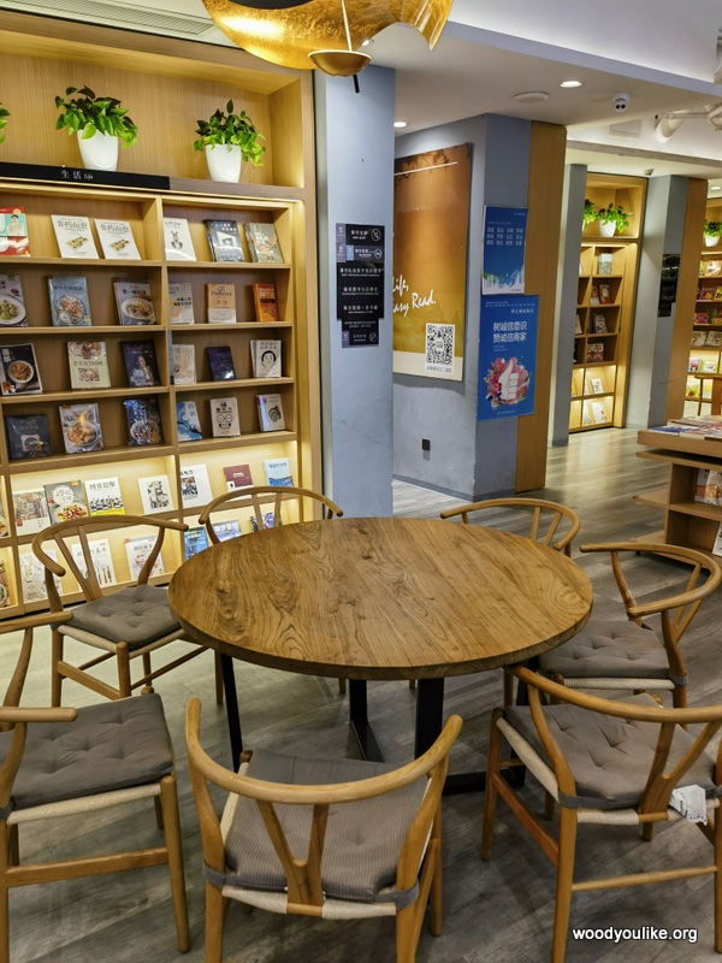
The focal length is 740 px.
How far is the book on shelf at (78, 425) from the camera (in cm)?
378.5
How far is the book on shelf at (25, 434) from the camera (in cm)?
365.2
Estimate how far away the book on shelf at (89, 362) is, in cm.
375.8
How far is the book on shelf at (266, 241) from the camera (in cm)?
410.9
